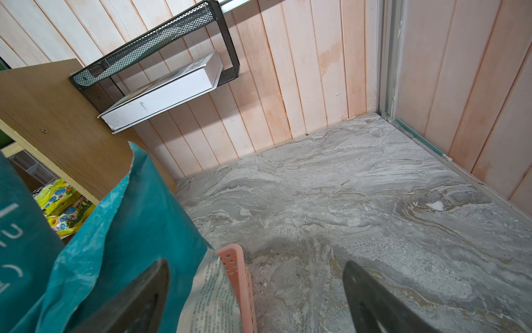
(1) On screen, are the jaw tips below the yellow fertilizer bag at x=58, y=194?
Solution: yes
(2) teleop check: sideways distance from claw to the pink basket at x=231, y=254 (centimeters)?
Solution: 4.2 left
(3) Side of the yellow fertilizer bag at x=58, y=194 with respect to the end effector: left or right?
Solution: left
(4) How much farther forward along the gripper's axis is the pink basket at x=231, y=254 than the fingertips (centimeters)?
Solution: 15.2
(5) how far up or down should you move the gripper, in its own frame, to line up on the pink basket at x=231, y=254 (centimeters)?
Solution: 17.7 down
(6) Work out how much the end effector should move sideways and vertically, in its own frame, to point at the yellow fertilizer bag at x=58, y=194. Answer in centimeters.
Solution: 33.9 left and 9.7 down
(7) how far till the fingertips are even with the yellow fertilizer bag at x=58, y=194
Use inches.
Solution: 7.7
